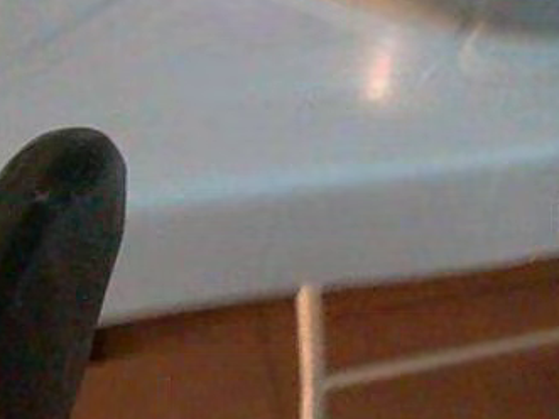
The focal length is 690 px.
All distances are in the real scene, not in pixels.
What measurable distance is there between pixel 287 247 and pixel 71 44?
0.09 metres

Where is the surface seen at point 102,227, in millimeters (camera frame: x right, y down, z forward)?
(-23, 2, 92)

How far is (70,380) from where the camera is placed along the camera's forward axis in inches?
3.30

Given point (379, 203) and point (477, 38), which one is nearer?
point (379, 203)

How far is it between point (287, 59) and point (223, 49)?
0.067 feet

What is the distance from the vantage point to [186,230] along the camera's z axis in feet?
0.56

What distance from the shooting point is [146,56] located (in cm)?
20.5

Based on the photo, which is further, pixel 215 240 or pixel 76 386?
pixel 215 240

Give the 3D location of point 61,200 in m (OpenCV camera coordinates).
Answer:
(-0.025, -0.001, 0.080)

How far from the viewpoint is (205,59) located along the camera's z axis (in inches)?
8.04

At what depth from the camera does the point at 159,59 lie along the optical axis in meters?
0.20

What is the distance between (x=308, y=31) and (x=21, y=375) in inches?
6.61

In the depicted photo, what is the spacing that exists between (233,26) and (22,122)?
0.07 m

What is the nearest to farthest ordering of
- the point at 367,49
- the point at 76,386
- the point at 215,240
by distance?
the point at 76,386 < the point at 215,240 < the point at 367,49

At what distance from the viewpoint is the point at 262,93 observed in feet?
0.63

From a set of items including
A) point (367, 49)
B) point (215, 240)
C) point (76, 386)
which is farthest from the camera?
point (367, 49)

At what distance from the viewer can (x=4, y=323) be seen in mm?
66

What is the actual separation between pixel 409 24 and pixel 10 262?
0.18m

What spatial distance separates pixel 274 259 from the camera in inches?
7.17

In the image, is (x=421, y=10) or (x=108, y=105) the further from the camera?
(x=421, y=10)

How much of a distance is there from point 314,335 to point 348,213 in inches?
21.52

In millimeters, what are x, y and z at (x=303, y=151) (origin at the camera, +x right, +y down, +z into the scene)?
(6, -15, 173)

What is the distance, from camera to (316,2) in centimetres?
23.2
